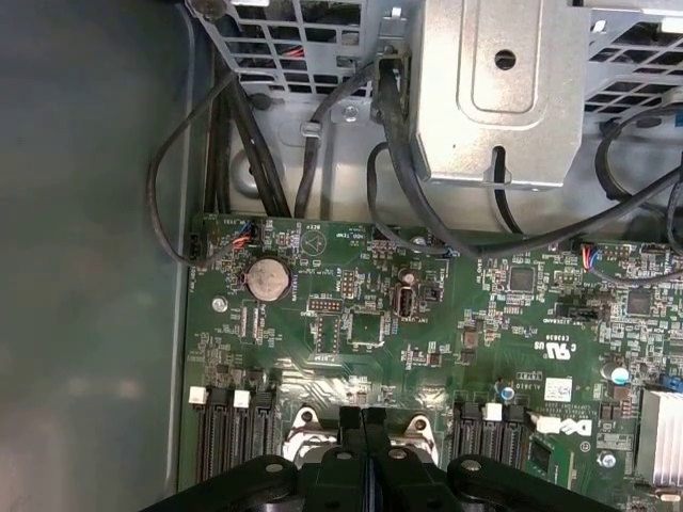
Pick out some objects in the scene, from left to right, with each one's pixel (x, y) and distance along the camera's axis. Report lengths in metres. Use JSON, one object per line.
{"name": "black memory slot", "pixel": [202, 413], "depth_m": 0.205}
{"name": "black cable", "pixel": [223, 198], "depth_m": 0.220}
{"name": "black cable", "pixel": [259, 157], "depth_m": 0.214}
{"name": "black memory slot", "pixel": [264, 402], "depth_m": 0.193}
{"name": "silver coin cell battery", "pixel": [268, 278], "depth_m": 0.201}
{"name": "black cable", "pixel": [271, 209], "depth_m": 0.215}
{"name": "green circuit board", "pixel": [322, 317], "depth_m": 0.207}
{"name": "black cable", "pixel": [363, 76], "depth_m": 0.174}
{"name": "black cable", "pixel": [387, 95], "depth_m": 0.138}
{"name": "black cable", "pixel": [397, 241], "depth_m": 0.197}
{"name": "black memory slot", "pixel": [456, 433], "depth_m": 0.205}
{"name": "black memory slot", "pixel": [471, 430], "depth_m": 0.203}
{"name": "black memory slot", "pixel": [492, 436], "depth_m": 0.203}
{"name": "black cable", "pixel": [499, 171], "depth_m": 0.123}
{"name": "black memory slot", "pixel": [511, 456], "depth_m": 0.202}
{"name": "black cable", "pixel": [614, 191], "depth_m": 0.191}
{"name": "black cable", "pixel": [629, 282], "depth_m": 0.200}
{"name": "silver heat sink", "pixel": [660, 453], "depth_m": 0.197}
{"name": "black cable", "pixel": [677, 192], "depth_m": 0.193}

